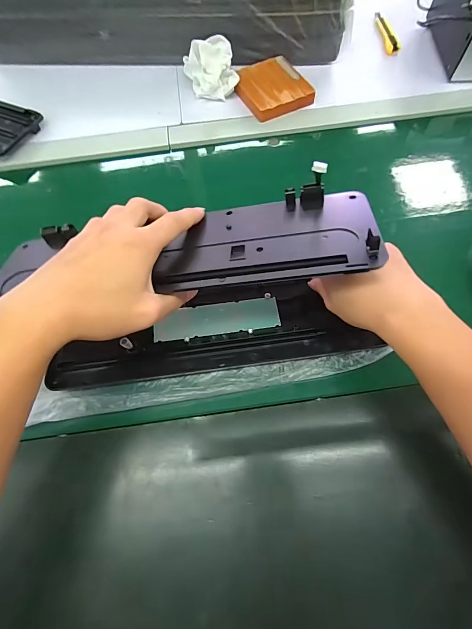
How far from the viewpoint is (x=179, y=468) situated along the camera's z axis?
318 millimetres

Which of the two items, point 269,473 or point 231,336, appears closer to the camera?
point 269,473

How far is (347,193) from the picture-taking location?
308 mm

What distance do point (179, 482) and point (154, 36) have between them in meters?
0.675

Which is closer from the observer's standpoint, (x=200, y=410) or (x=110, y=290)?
(x=110, y=290)

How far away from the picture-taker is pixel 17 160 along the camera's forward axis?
51.0 centimetres

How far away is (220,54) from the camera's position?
1.683 ft

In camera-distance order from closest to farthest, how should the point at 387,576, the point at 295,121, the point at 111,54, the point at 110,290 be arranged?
the point at 110,290
the point at 387,576
the point at 295,121
the point at 111,54

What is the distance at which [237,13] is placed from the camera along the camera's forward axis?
0.520 metres

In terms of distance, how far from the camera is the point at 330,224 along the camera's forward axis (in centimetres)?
28.7

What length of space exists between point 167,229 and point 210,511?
0.252 meters

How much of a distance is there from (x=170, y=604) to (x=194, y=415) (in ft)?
0.491

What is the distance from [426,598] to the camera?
0.274 metres

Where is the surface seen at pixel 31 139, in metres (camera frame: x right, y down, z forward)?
(-0.314, -0.269, 0.516)

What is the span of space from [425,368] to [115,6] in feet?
2.217

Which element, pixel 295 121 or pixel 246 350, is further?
pixel 295 121

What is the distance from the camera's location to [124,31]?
557 millimetres

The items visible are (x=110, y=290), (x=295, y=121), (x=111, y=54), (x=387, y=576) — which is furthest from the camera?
(x=111, y=54)

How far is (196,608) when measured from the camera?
0.894ft

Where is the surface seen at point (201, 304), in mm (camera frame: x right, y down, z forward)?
(-40, -11, 390)

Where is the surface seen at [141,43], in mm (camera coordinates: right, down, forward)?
(-161, -463, 574)

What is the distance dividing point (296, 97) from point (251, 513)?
1.842ft

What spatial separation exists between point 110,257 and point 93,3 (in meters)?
0.540
